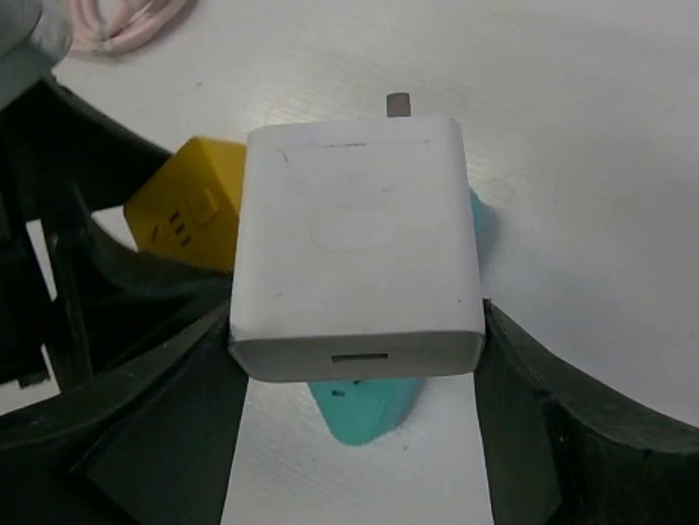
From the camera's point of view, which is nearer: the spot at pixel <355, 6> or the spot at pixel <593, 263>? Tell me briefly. The spot at pixel <593, 263>, it seems.
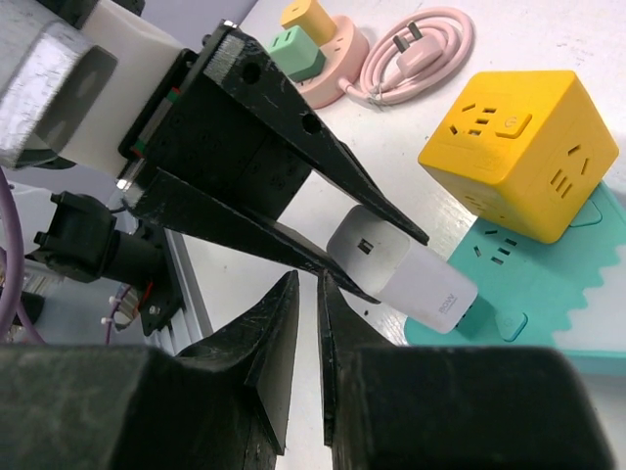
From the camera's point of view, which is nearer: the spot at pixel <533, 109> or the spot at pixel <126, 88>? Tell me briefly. The spot at pixel <126, 88>, it seems.
